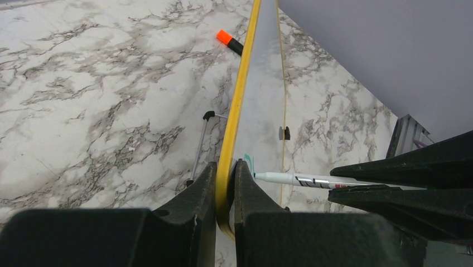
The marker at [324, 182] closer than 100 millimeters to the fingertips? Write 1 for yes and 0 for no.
1
